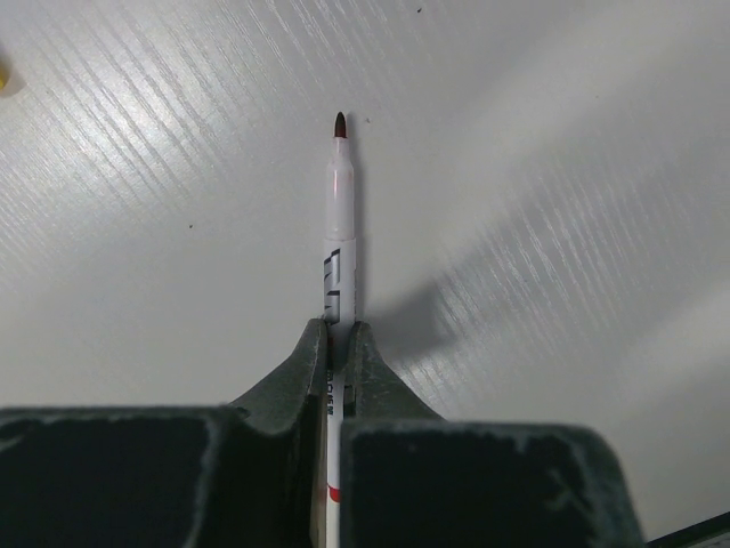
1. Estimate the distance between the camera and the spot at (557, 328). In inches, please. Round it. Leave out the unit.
6
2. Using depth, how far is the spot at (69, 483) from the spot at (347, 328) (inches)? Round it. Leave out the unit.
4
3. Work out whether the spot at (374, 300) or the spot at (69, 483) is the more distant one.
spot at (374, 300)
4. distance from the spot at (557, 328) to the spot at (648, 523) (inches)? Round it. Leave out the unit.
4
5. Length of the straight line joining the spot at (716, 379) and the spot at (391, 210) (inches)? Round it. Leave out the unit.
5
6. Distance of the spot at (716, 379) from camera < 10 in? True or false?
True
